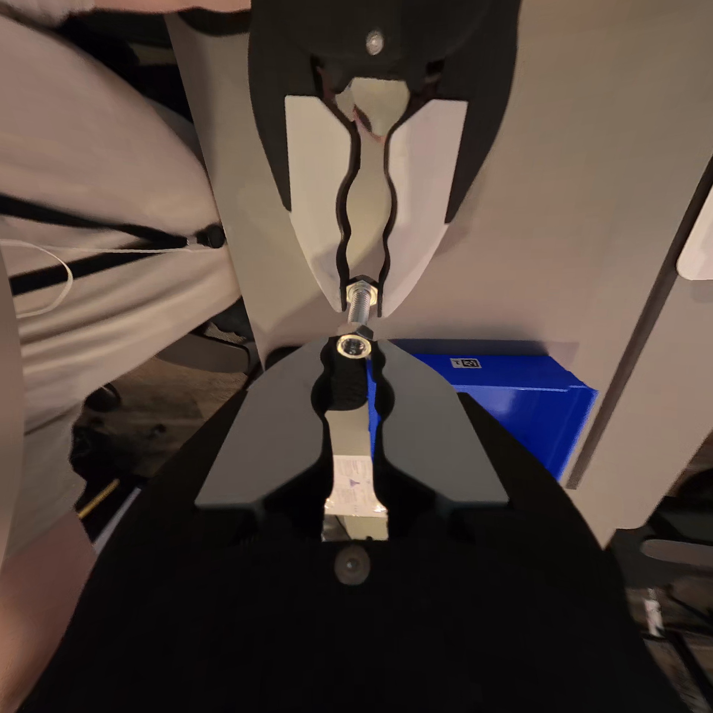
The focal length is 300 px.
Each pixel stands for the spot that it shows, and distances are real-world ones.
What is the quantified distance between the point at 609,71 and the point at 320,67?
1.197 feet

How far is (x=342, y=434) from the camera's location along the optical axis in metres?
0.607

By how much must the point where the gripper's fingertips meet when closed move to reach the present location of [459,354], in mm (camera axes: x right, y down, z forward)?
(167, 3, 336)

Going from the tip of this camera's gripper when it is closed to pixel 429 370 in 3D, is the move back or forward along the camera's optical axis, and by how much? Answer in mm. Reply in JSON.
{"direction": "back", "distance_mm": 39}

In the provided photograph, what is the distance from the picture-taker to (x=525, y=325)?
44.3cm

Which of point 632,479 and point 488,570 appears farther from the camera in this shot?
point 632,479

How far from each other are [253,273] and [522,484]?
45.7cm

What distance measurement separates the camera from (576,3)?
0.908ft

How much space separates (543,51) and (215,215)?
415mm

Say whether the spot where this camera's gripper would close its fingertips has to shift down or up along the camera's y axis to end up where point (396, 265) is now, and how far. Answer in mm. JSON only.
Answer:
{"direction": "up", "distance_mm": 36}

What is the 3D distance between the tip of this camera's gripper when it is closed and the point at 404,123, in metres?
0.089

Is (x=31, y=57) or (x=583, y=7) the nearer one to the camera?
(x=31, y=57)

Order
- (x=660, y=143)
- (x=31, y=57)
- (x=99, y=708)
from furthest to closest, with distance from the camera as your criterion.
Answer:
(x=660, y=143) > (x=31, y=57) > (x=99, y=708)

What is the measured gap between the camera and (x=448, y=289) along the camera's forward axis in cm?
43.0

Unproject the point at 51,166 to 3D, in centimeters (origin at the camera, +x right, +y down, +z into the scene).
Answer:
(-25.4, -15.8, 24.9)

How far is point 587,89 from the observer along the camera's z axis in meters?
0.306

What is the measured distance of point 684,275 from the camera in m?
0.380

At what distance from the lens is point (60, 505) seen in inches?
10.43

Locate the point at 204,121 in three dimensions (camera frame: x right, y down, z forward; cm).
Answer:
(-18.2, -28.2, 35.9)

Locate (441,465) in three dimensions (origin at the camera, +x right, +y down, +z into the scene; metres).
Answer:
(0.021, 0.026, 0.072)

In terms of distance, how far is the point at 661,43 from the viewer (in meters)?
0.283

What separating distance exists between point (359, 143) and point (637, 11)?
0.376 metres

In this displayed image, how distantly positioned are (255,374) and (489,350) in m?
0.945

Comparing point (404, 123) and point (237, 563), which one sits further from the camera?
point (404, 123)

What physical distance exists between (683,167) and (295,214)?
455mm

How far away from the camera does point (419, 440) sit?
7.8cm

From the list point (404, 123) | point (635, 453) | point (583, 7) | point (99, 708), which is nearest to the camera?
point (99, 708)
